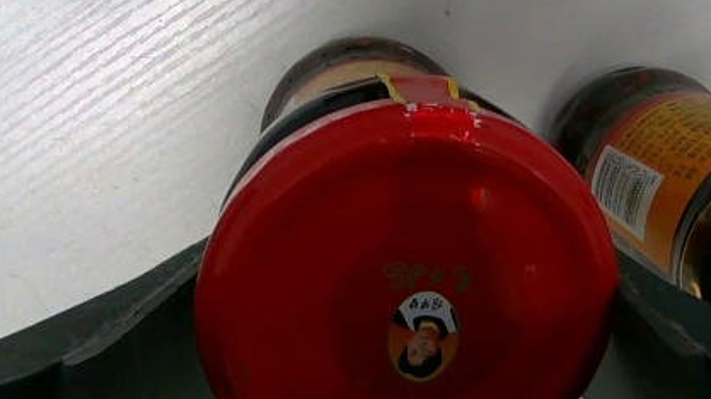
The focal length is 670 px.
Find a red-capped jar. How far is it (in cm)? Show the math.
Pixel: (404, 292)
Edges: (227, 205), (596, 365)
Apparent size = √((596 - 227)² + (365 - 205)²) = 402 px
True size ≈ 6.3 cm
Distance = focal length × true size / apparent size = 670 × 6.3 / 402 = 10.5 cm
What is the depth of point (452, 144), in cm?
9.6
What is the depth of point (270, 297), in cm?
9.7
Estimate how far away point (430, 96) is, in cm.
10.4
